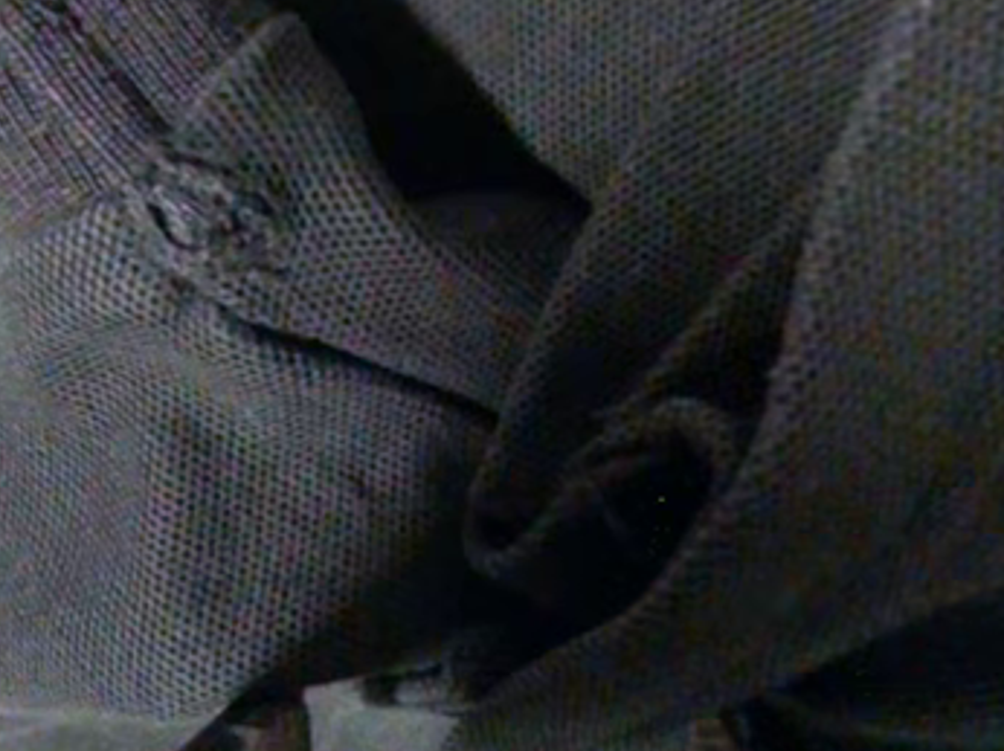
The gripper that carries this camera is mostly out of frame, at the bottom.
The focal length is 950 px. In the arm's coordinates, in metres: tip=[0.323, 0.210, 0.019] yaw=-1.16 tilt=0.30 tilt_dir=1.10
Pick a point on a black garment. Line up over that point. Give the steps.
Black garment: pixel (706, 294)
Spot straight below the gripper: (500, 747)
Gap right in the picture ≈ 0.018 m
Gap up in the picture ≈ 0.047 m
Picture right, in the arm's axes = (cos(yaw), sin(yaw)) = (cos(-1.16), sin(-1.16)) = (0.399, -0.917)
Picture up, in the arm's axes = (-sin(yaw), cos(yaw)) = (0.917, 0.399)
Move = gap right · picture right + gap up · picture up = 0.018 · (0.399, -0.917) + 0.047 · (0.917, 0.399) = (0.050, 0.002) m
Goal = tip + move = (0.323, 0.210) + (0.050, 0.002) = (0.373, 0.212) m
Distance to move = √(0.050² + 0.002²) = 0.050 m
Lined up already (within 0.02 m)? 0.050 ≥ 0.02, so no
